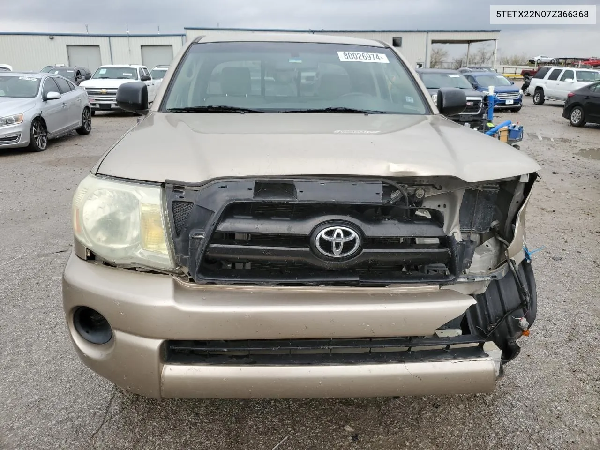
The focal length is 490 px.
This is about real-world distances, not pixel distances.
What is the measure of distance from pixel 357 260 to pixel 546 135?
13271 millimetres

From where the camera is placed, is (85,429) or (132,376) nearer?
(132,376)

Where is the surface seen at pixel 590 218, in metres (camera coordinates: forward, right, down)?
(5.94, 3.50, -0.08)

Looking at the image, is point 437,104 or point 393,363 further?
point 437,104

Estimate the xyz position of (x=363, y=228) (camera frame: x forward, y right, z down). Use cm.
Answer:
(188, 24, 1)

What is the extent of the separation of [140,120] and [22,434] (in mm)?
1735

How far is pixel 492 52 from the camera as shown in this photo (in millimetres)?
47781

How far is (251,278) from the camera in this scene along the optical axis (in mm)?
1900

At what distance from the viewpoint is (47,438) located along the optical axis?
223 centimetres

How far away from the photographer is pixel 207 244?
6.10 feet

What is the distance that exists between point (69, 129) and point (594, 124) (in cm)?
1553

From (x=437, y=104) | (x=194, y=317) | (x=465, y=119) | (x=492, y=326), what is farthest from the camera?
(x=465, y=119)

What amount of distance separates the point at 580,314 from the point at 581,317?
1.6 inches

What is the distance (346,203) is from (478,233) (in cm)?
74

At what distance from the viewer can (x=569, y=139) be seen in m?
12.6

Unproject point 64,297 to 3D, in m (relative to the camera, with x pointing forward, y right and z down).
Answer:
(2.01, -0.96, 0.30)

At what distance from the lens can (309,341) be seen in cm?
193

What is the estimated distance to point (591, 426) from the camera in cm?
235

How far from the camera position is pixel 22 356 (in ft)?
9.39

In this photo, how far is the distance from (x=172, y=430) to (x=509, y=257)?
1726 millimetres

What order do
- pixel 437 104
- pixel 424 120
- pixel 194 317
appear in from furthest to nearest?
pixel 437 104 > pixel 424 120 > pixel 194 317

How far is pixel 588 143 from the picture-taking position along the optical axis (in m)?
12.0

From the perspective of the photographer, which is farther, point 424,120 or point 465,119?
point 465,119
